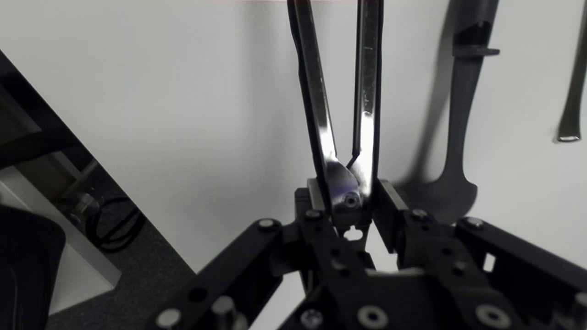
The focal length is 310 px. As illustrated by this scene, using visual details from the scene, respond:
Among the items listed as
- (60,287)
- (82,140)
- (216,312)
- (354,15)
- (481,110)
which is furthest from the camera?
(60,287)

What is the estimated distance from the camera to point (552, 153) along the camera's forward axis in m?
0.36

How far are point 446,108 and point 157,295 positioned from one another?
152.9cm

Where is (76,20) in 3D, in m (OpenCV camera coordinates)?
(-0.173, -0.117, 0.255)

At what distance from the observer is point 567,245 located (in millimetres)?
443

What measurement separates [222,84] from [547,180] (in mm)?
399

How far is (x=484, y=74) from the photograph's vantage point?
312 mm

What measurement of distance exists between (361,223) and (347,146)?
0.19m

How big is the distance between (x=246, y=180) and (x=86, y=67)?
179 millimetres

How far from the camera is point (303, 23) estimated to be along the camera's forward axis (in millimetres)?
147

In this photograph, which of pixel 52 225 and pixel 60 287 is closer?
pixel 52 225

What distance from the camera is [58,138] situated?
317 millimetres

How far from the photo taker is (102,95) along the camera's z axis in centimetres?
28.5

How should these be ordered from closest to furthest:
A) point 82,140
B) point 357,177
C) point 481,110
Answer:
point 357,177 → point 82,140 → point 481,110

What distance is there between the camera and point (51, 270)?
310mm

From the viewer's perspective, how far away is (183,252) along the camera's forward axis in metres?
0.38

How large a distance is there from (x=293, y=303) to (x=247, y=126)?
0.28m

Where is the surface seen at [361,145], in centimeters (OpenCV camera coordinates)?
(3.5, -0.9, 15.3)

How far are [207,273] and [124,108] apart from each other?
249 millimetres

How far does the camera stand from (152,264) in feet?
4.50

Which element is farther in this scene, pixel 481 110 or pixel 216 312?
pixel 481 110

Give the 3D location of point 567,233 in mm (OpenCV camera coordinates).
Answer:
(382, 94, 431)
